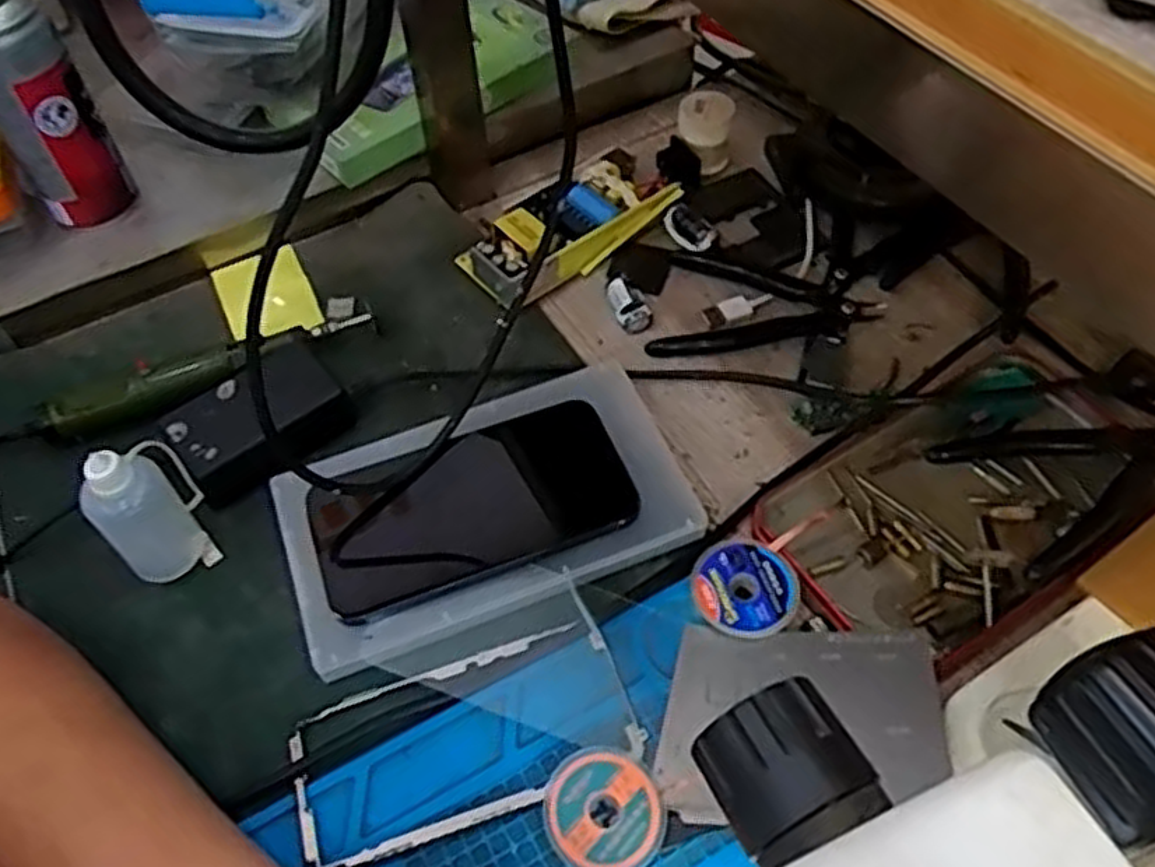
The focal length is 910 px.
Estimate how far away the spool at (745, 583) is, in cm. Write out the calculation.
Edges: (691, 588), (800, 588)
Real size ≈ 4.9 cm
Size in pixels = 800 − 691 = 109 px
Depth = focal length × real size / size in pixels = 910 × 4.9 / 109 = 40.9 cm
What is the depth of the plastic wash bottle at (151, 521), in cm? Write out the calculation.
Edges: (112, 450), (164, 584)
Real size ≈ 6.6 cm
Size in pixels = √((164 − 112)² + (584 − 450)²) = 144 px
Depth = focal length × real size / size in pixels = 910 × 6.6 / 144 = 41.7 cm
